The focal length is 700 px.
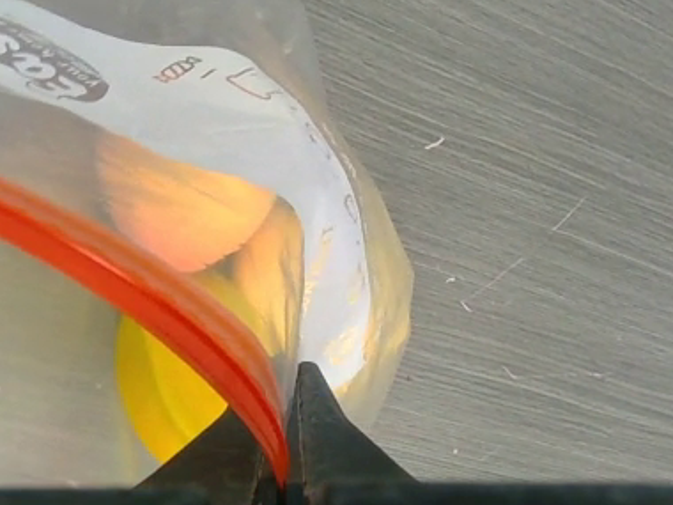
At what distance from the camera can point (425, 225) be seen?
0.373m

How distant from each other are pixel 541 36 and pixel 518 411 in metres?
0.209

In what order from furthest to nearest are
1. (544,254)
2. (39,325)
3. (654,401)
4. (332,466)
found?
(654,401), (544,254), (39,325), (332,466)

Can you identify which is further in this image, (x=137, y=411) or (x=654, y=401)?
(x=654, y=401)

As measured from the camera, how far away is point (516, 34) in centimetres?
38.4

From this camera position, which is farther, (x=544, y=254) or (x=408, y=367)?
(x=544, y=254)

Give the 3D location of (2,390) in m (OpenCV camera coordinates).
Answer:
(-0.153, 0.063, 0.306)

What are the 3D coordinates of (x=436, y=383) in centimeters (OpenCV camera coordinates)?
(5.4, 7.2, 38.1)

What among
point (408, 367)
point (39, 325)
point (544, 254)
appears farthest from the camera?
point (544, 254)

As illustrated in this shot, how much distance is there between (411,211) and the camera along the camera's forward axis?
37.0 cm

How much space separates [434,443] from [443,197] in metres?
0.135

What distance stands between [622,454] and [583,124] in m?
0.200

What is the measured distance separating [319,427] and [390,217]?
26.9cm

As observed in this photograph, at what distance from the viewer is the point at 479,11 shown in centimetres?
37.5

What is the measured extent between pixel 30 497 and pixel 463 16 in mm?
374

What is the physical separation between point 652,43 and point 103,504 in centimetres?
44.6

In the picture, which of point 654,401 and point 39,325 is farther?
point 654,401

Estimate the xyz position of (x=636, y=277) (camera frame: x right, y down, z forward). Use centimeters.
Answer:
(17.8, 1.5, 42.3)

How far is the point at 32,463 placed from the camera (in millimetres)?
312

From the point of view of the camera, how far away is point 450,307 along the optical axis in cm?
38.1

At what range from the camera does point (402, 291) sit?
0.370 m

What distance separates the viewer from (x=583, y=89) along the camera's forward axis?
0.401 meters

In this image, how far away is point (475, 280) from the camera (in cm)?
38.5
